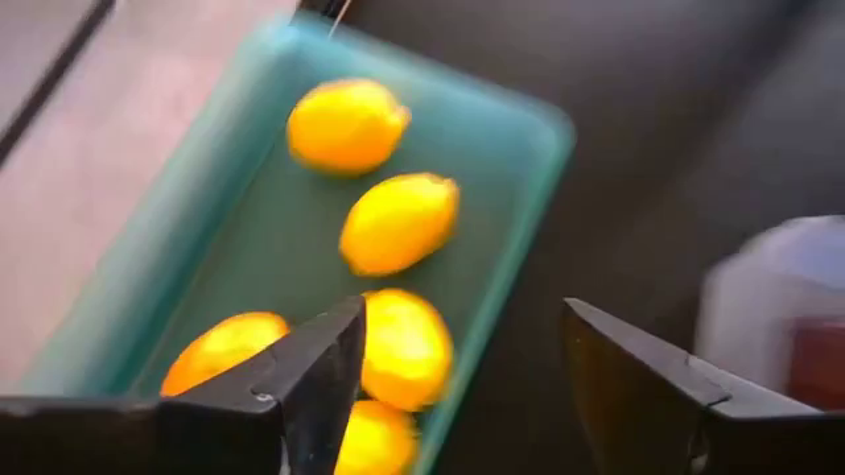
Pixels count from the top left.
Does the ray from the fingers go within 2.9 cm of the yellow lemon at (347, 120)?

no

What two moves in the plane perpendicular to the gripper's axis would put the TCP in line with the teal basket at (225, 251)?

You'd move 13.1 cm left and 3.7 cm down.

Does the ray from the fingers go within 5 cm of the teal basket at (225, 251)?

no

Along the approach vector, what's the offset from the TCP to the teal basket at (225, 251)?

14.1 cm.

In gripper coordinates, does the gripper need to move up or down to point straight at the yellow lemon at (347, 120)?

It's up in the gripper's frame.

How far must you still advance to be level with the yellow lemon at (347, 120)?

The yellow lemon at (347, 120) is 13.6 cm ahead.

